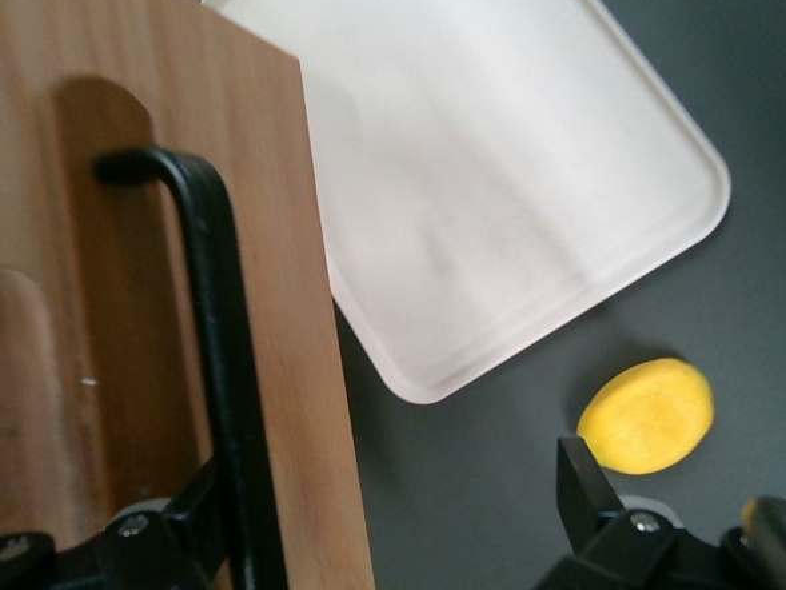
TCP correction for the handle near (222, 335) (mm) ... left 40, then up 42
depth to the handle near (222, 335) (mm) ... 121
